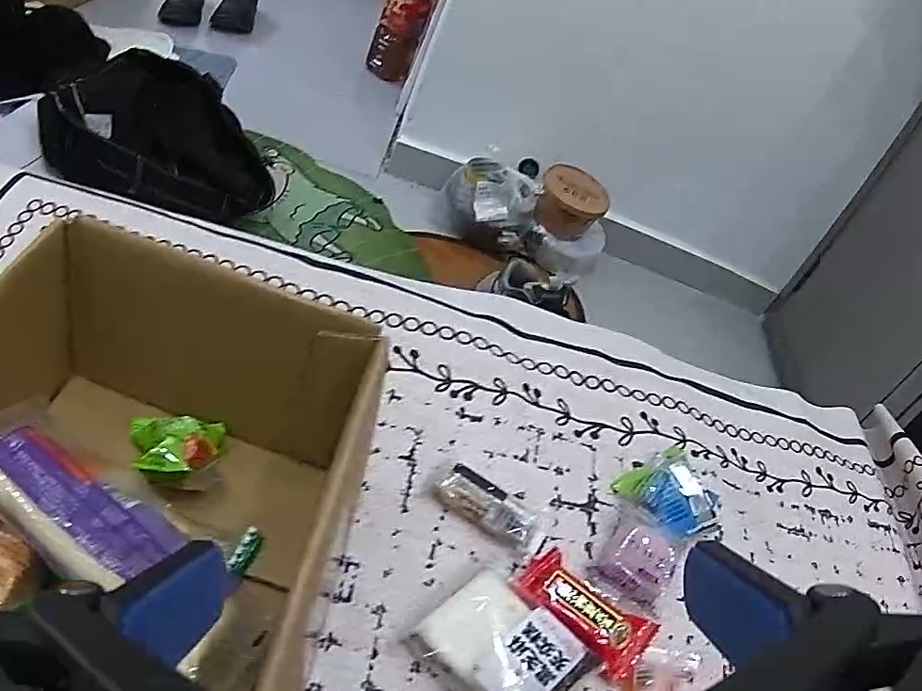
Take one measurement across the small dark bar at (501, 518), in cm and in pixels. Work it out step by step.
Real size: about 5.8 cm
Opposite edges: (443, 475), (538, 546)
Size in the image = sqrt((538 - 443)^2 + (546 - 475)^2) = 119 px
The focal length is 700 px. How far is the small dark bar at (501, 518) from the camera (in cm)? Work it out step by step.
Distance = focal length * real size / size in the image = 700 * 5.8 / 119 = 34.1 cm
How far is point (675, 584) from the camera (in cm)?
34.6
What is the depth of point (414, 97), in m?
1.284
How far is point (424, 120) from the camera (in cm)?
132.1
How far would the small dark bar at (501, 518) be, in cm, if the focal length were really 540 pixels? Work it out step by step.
Distance = focal length * real size / size in the image = 540 * 5.8 / 119 = 26.3 cm
